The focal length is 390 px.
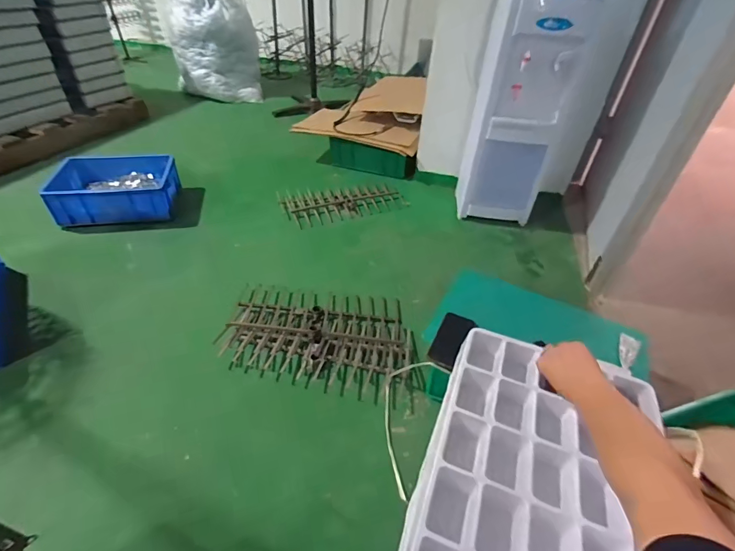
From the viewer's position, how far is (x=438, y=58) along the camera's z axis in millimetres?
1450

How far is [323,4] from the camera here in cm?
243.5

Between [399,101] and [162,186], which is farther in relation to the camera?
[399,101]

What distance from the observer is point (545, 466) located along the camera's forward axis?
0.58m

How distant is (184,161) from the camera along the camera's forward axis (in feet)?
5.80

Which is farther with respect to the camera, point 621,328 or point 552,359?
point 621,328

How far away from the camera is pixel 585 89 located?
1238 mm

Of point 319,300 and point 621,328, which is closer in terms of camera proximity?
point 621,328

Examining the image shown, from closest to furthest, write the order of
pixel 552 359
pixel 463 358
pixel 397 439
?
1. pixel 552 359
2. pixel 463 358
3. pixel 397 439

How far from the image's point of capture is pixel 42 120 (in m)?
1.75

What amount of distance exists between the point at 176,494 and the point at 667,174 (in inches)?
56.01

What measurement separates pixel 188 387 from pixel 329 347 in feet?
1.18

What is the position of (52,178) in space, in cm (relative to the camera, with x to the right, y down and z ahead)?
(-110.5, -34.0, 136.0)

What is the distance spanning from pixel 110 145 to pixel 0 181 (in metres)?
0.41

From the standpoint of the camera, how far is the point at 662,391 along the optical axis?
3.444ft

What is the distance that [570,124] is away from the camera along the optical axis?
1.32 meters

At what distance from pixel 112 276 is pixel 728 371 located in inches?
77.20

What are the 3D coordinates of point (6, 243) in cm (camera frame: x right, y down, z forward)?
(-116.9, -10.4, 125.4)

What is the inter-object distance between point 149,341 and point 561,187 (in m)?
1.59

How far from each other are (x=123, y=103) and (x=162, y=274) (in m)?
1.26

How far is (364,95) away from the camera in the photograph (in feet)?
6.28

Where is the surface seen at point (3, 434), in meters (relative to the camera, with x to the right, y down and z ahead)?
(-0.835, 0.364, 0.889)

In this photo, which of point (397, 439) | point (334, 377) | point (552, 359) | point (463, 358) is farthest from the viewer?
point (334, 377)
